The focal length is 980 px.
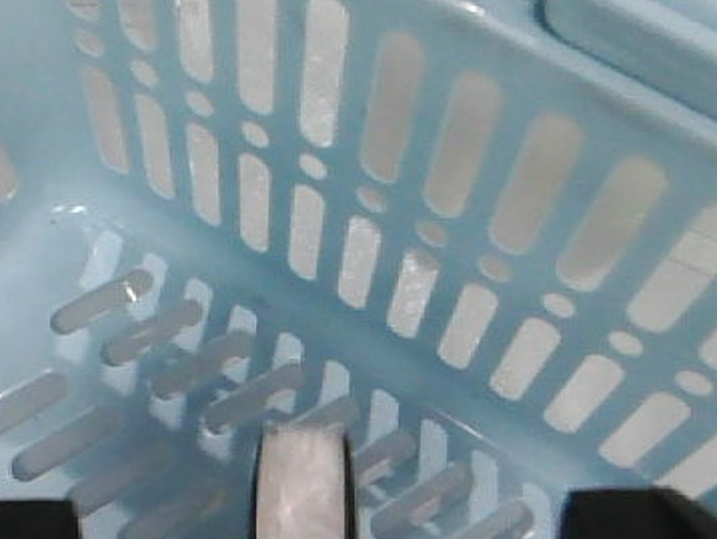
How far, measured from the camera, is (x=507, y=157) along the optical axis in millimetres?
226

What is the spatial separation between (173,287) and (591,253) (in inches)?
6.43

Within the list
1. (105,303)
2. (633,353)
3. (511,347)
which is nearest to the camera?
(633,353)

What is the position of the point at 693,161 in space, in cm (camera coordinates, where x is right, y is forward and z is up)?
(6.5, 19.8, 2.1)

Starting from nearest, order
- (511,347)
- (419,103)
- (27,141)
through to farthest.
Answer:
(419,103)
(511,347)
(27,141)

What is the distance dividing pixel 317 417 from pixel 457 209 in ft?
0.360

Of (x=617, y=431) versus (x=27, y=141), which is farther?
(x=27, y=141)

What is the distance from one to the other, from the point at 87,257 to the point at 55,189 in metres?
0.026

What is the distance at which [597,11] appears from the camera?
18.6 centimetres

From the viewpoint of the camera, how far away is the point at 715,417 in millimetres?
260

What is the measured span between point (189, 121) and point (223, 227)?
51 mm

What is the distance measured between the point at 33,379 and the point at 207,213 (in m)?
0.082

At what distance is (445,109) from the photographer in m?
0.225

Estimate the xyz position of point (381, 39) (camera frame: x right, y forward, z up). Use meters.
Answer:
(0.005, 0.218, 0.050)

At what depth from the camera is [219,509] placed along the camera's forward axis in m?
0.315

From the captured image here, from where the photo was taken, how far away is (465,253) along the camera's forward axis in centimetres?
26.5

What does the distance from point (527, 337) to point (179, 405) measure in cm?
12.2

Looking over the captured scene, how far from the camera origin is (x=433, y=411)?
333 millimetres

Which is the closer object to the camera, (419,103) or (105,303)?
(419,103)

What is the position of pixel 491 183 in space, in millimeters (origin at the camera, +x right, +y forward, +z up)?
(31, 236, 20)

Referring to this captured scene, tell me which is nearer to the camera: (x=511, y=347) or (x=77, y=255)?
(x=511, y=347)

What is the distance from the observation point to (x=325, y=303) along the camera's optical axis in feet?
1.101

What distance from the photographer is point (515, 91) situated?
209 millimetres
